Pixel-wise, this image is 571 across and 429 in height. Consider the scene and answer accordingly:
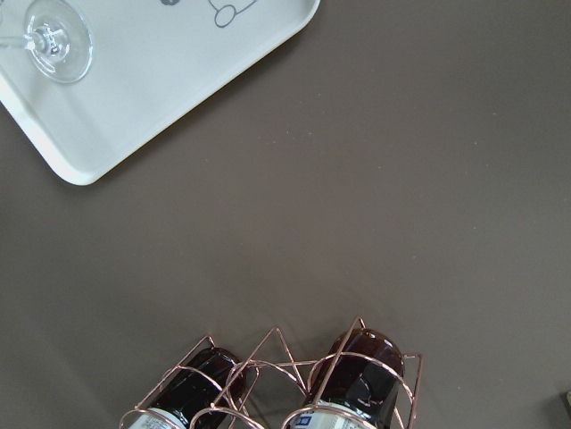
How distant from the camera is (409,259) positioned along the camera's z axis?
35.0cm

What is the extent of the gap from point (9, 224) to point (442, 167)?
458 mm

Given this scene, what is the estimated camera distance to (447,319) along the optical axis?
0.362m

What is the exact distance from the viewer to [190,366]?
0.417 m

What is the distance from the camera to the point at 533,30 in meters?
0.264

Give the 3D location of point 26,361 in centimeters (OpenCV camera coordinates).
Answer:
(-35.3, 20.1, 55.7)

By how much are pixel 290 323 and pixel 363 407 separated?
0.459 ft

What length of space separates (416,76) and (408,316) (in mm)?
207

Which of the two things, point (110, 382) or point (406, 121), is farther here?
point (110, 382)

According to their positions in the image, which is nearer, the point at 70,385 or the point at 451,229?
the point at 451,229

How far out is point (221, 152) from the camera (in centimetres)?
35.7

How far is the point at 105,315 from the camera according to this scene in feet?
1.570

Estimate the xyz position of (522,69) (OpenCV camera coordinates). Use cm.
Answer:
(15.7, -9.6, 27.4)

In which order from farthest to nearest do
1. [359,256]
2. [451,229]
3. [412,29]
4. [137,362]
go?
[137,362] > [359,256] > [451,229] > [412,29]

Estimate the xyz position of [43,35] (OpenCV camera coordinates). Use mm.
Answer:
(-210, -154, 355)

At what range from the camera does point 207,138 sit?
14.01 inches

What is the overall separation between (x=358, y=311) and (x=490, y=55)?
0.235m

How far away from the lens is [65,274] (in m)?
0.470

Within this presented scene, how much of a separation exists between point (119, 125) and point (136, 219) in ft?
0.307

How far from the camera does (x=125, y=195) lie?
0.403 m

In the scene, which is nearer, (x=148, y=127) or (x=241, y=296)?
(x=148, y=127)

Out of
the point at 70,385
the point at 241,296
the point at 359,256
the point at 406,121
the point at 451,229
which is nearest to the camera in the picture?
the point at 406,121

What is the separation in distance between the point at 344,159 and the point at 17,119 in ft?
1.026
